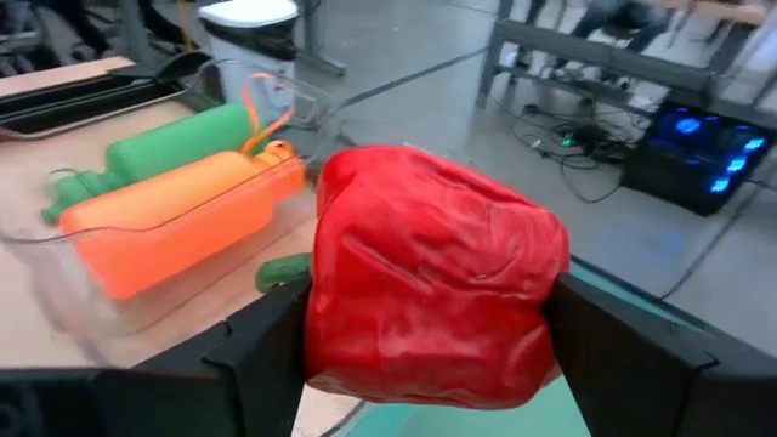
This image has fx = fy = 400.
Input: Does the width of the red bell pepper exceed 0.83 in?
Output: Yes.
Input: camera to the red bell pepper distance pls
Output: 3.0 in.
